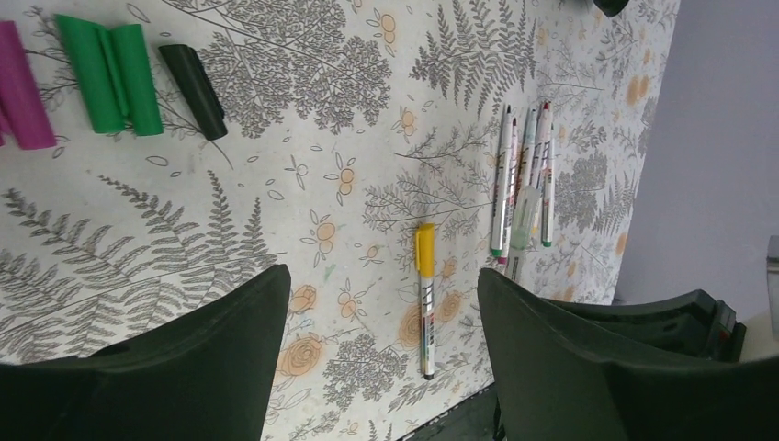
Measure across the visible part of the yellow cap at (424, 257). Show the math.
True size ~ 4.2 cm
Edges: (424, 224), (424, 277)
Apparent size = 277 - 224 = 53 px
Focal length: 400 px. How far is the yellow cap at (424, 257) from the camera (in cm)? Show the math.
Depth = focal length * true size / apparent size = 400 * 4.2 / 53 = 31.7 cm
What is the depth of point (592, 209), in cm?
51.6
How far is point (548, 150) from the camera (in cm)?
39.2
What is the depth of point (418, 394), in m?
0.348
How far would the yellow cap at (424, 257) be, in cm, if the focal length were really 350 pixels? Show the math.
Depth = focal length * true size / apparent size = 350 * 4.2 / 53 = 27.7 cm
